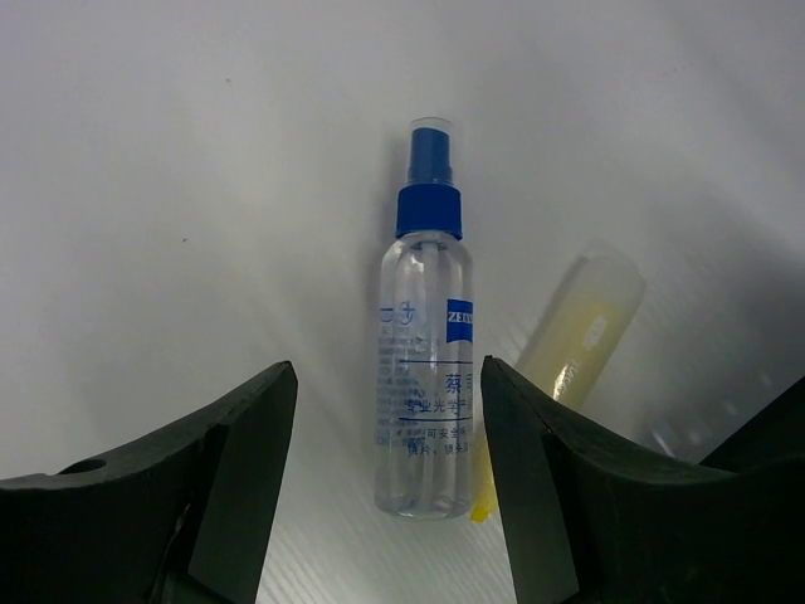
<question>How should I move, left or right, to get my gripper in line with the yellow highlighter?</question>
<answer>Right, no doubt.</answer>
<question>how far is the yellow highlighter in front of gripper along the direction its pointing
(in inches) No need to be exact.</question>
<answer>About 1 in, forward only.</answer>
